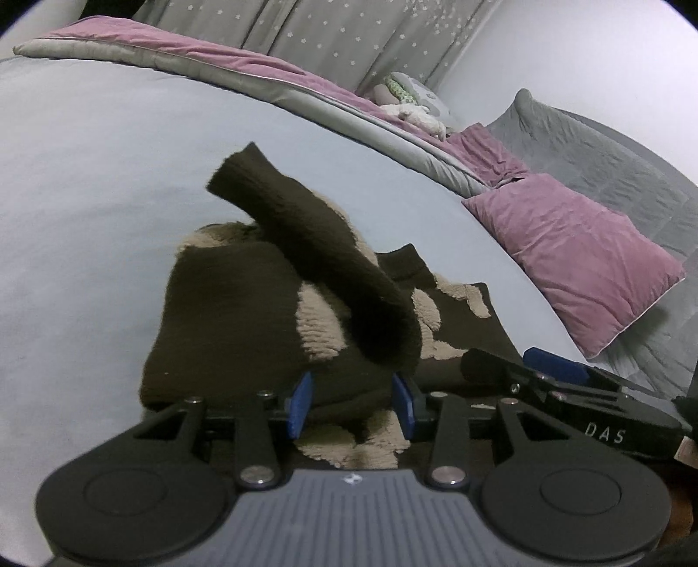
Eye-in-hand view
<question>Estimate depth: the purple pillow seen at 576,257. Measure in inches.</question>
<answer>Approximately 26.2 inches.</answer>
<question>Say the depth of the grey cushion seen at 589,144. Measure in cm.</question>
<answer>Approximately 95.3 centimetres.</answer>
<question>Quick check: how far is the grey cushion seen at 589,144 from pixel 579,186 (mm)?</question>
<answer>Approximately 235 millimetres.</answer>
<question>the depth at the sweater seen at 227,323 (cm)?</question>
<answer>Approximately 16.0 centimetres.</answer>
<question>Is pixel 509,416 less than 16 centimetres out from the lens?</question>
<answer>Yes.</answer>
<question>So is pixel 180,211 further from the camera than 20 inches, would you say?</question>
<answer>No.</answer>
